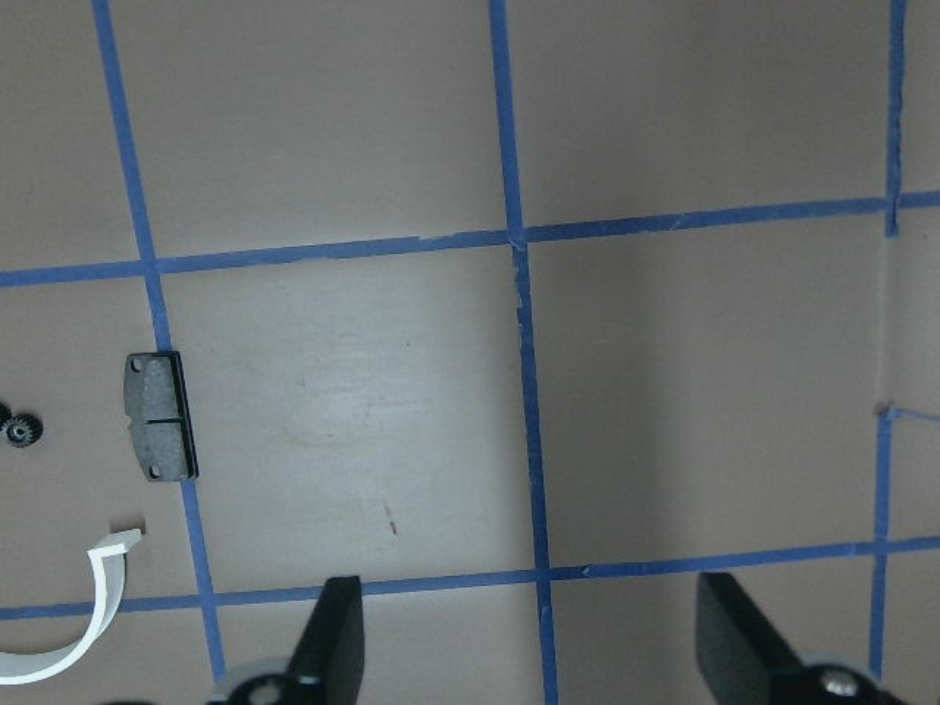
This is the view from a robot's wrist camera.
> To get my fingers lined up with the small black bearing gear seen at <21, 429>, which way and how far do I move sideways, in centimetres? Round it.
32 cm to the left
